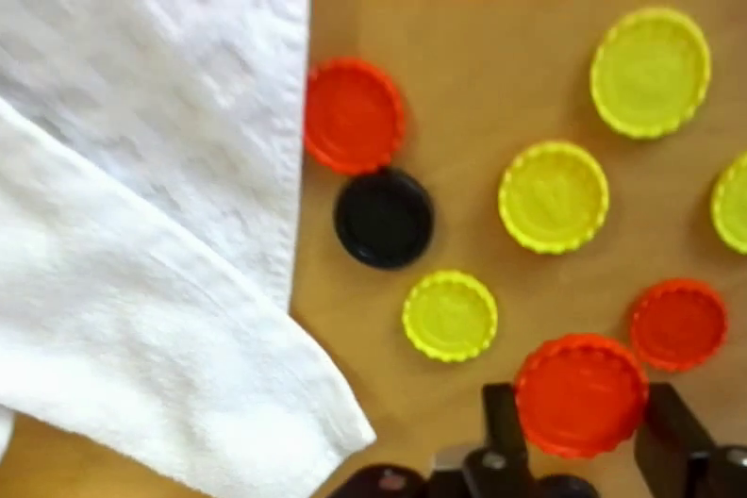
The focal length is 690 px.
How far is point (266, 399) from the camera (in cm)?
25.1
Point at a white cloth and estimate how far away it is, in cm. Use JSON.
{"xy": [43, 303], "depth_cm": 23.4}
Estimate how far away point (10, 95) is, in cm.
20.0
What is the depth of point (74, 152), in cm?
20.2
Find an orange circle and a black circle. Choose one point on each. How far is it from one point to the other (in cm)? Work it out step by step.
Orange circle: at (354, 102), depth ≈ 20.1 cm
Black circle: at (383, 206), depth ≈ 21.6 cm
Gap in the image plane ≈ 2.8 cm
Depth gap = 21.6 - 20.1 = 1.5 cm
Total distance = √(gap in the image plane² + depth gap²) = √(2.8² + 1.5²) = 3.2 cm
